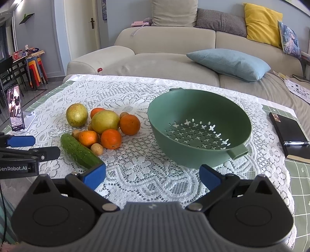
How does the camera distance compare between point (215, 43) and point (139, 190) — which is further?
point (215, 43)

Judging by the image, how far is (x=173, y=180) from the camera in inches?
9.33

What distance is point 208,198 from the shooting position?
0.207ft

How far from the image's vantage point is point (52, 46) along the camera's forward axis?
5.597 ft

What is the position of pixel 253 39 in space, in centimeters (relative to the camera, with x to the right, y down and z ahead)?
(88.6, -80.4, 85.3)

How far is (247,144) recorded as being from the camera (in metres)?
0.289

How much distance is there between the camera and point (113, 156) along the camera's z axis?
11.17 inches

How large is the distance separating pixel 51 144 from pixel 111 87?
1.121 ft

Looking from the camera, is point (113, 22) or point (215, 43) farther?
point (113, 22)

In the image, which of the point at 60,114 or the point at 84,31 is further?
the point at 84,31

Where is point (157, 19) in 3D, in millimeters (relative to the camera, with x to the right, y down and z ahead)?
(49, -1067, 1096)

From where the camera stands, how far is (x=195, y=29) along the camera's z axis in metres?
1.028

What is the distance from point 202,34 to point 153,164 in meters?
1.256

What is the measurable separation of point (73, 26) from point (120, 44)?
1.573 m

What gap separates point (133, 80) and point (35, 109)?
0.468 metres

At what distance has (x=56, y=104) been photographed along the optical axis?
485 mm

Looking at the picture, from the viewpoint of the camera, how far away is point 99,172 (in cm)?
11.2
